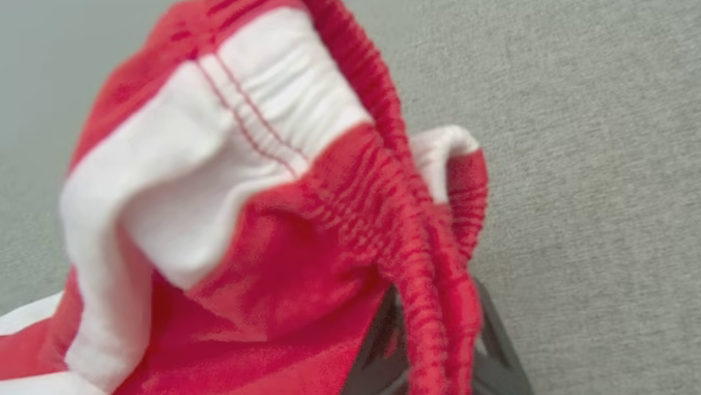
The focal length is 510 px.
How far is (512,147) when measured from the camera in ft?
0.603

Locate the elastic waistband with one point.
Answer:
(416, 224)

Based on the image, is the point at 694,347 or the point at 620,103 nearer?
the point at 694,347

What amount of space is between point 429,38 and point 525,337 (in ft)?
0.524

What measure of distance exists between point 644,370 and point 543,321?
0.030m

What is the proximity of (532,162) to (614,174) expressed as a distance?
2.8cm

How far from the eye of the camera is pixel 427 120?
0.213 m

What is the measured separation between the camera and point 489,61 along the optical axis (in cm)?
21.8

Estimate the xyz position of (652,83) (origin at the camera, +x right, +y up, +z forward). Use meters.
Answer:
(0.106, 0.041, 0.173)

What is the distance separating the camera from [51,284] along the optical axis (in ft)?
0.877

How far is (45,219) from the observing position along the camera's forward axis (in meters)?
0.312

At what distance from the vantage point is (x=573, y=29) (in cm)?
20.8

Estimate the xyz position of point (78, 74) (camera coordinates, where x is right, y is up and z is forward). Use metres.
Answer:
(-0.360, 0.161, 0.739)

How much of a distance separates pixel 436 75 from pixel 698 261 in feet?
0.443

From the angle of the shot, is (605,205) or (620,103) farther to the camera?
(620,103)

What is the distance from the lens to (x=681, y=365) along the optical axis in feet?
0.388

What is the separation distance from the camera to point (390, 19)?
11.06 inches

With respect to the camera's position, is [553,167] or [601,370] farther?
[553,167]
